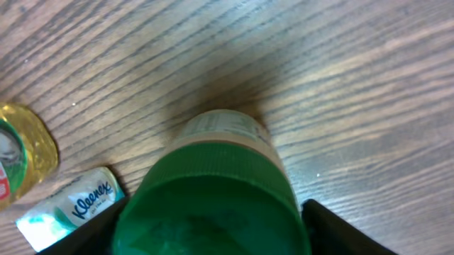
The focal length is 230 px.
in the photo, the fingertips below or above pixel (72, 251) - above
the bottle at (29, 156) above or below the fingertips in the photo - above
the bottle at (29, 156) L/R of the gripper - left
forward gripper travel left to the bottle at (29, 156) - 5 cm
